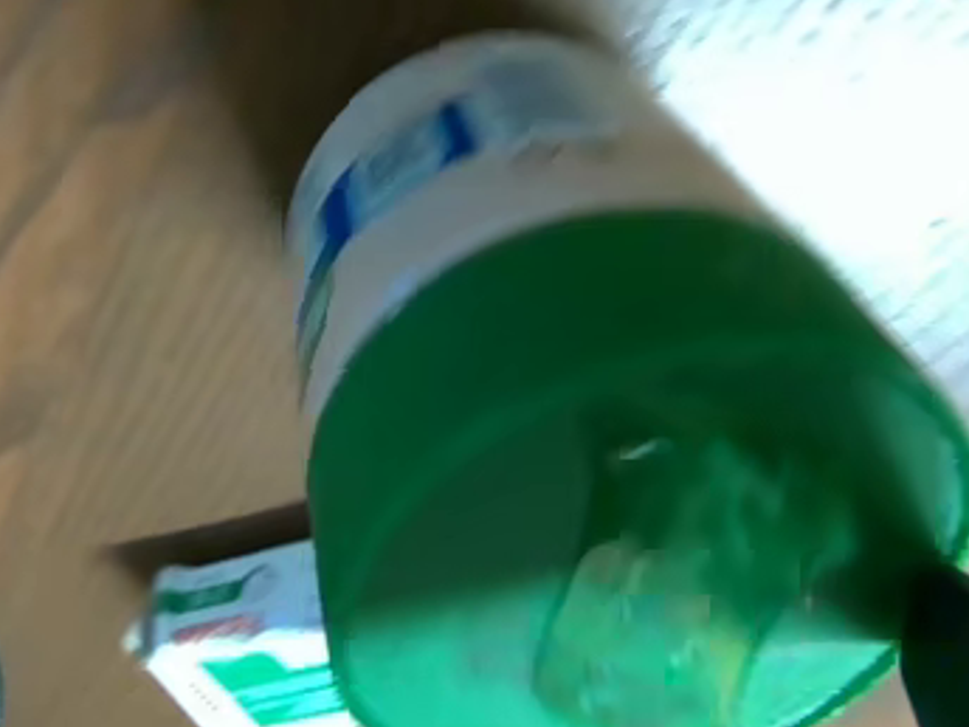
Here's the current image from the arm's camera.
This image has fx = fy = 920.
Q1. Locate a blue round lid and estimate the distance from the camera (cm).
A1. I'd need a view that shows the blue round lid, and this one doesn't.

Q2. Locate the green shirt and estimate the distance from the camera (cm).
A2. There isn't a green shirt in this view.

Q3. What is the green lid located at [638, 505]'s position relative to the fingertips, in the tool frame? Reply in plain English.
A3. My fingers reach the green lid located at [638, 505] once I move 1.9 centimetres right, 2.3 centimetres up and 0.3 centimetres back.

